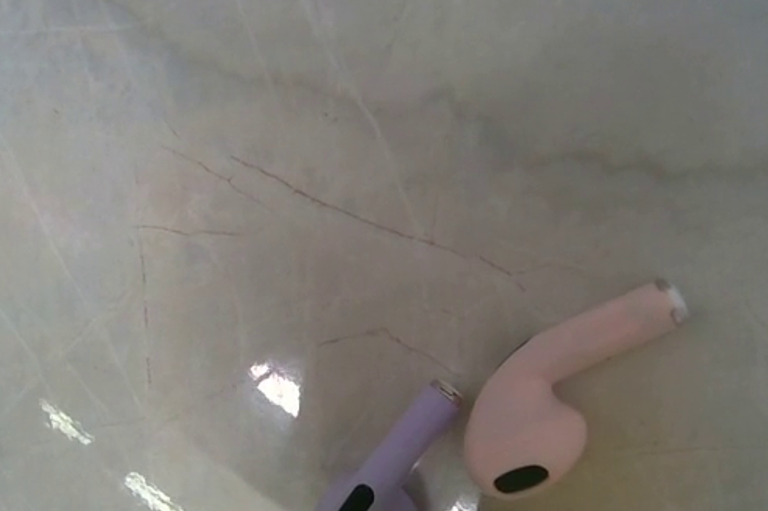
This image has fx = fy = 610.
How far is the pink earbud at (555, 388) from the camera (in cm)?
8.3
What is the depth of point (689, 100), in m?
0.068
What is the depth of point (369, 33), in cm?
7.7
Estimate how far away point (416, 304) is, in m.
0.085
